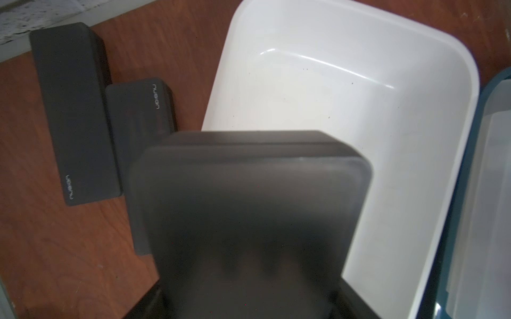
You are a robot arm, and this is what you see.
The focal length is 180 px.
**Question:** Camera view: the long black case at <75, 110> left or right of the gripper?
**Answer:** left

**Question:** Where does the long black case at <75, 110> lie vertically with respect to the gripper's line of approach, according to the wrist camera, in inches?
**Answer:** up by 1.7

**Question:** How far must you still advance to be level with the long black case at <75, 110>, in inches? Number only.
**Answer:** 6.2

